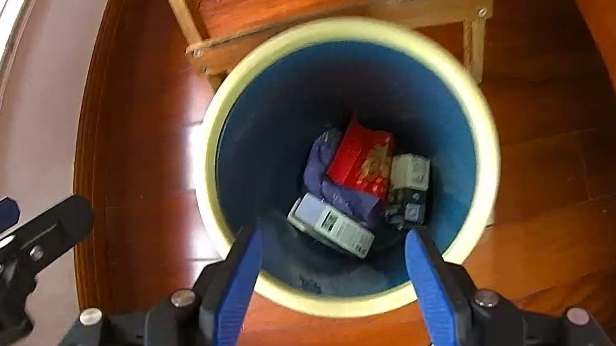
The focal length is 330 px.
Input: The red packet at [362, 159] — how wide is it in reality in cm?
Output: 7.6 centimetres
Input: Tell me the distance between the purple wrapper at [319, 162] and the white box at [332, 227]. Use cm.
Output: 9.4 centimetres
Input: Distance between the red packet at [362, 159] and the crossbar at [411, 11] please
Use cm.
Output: 20.6 centimetres
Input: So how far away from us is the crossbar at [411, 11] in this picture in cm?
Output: 38.1 centimetres
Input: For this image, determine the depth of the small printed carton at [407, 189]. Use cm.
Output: 39.4 centimetres
